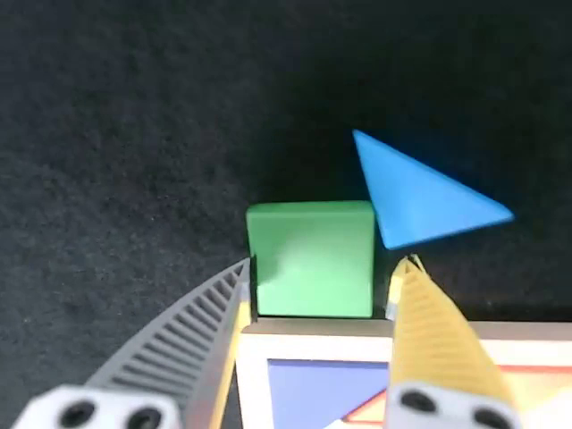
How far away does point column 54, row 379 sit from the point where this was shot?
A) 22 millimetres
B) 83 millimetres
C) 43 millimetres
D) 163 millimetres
D

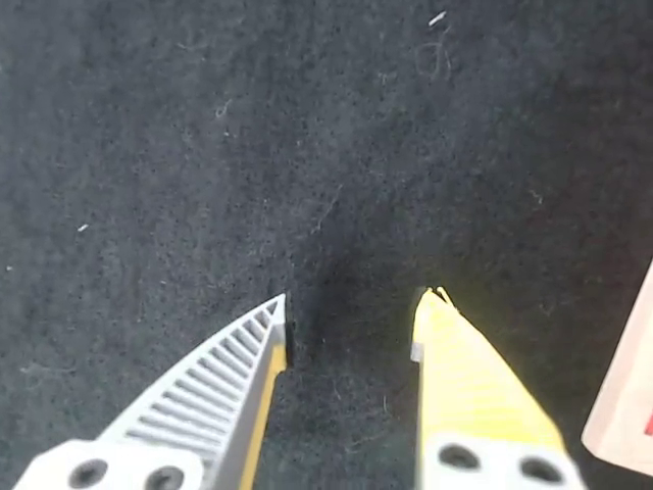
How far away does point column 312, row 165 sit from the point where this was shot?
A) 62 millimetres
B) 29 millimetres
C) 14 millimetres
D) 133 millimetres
D

